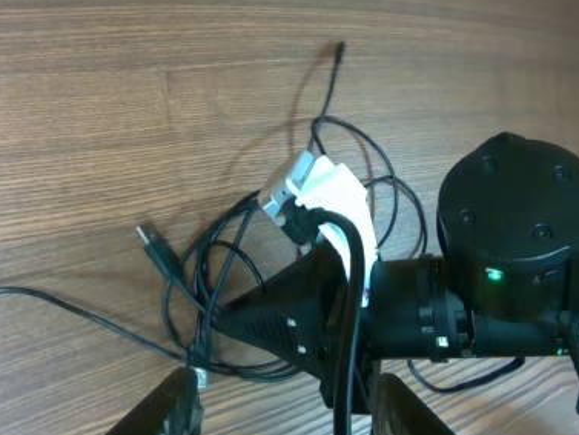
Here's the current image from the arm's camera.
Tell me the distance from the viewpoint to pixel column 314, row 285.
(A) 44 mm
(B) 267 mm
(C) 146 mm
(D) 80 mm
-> (B) 267 mm
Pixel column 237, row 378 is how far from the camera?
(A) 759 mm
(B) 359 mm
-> (B) 359 mm
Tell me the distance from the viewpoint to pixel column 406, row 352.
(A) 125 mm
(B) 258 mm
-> (B) 258 mm
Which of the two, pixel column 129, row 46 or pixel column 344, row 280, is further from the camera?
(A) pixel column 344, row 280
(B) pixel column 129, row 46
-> (B) pixel column 129, row 46
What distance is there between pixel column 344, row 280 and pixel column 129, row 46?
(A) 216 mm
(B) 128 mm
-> (A) 216 mm
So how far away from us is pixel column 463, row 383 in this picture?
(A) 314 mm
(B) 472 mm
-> (B) 472 mm
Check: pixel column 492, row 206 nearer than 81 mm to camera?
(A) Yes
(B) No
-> (B) No
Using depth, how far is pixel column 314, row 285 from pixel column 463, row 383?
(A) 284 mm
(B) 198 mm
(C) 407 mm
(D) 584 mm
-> (A) 284 mm
